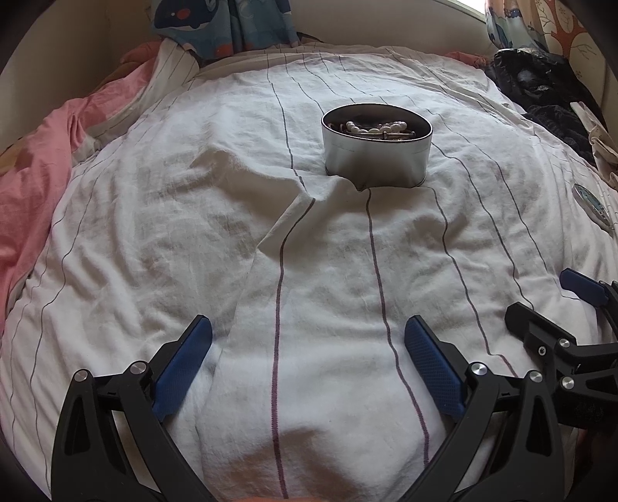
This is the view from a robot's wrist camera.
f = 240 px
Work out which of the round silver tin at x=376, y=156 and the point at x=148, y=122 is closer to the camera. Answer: the round silver tin at x=376, y=156
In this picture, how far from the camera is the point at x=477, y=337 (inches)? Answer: 3.8 inches
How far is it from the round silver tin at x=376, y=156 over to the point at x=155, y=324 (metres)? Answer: 0.178 metres
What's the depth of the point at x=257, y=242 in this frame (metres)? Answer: 0.133 metres
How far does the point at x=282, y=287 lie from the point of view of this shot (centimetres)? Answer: 11.7 centimetres
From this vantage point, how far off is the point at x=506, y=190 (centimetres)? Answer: 16.3 centimetres
